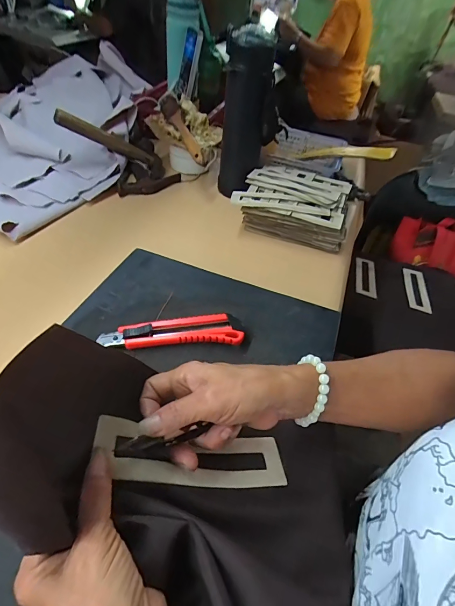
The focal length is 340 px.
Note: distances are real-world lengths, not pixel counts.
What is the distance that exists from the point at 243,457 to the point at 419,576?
0.447 feet

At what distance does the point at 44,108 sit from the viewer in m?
0.681

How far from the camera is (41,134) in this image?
0.618m

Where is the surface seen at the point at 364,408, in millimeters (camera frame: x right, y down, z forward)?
(114, 87, 278)

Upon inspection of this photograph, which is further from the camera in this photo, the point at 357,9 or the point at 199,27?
the point at 357,9

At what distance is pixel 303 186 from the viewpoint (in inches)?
22.38

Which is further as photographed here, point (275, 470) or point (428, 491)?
point (275, 470)

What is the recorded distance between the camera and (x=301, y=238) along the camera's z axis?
1.793 feet

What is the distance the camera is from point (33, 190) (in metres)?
0.576

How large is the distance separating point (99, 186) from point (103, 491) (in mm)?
532

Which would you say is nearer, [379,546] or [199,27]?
[379,546]

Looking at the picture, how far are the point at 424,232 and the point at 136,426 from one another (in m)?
0.875

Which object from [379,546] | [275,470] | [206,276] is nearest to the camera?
[379,546]

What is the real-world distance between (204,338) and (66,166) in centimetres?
47.3

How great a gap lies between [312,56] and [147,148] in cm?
130.4

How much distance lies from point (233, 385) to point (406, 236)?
0.836 meters

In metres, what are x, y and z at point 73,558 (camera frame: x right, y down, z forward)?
(-0.082, 0.137, 0.179)

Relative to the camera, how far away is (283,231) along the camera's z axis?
0.551 meters

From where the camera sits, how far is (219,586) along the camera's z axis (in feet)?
0.654

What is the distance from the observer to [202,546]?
20.7cm

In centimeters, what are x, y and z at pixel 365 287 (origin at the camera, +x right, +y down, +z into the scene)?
(28.0, -3.2, 68.0)

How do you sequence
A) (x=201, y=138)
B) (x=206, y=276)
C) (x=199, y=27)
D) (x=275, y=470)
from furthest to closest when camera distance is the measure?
1. (x=199, y=27)
2. (x=201, y=138)
3. (x=206, y=276)
4. (x=275, y=470)

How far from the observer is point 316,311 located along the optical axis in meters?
0.426
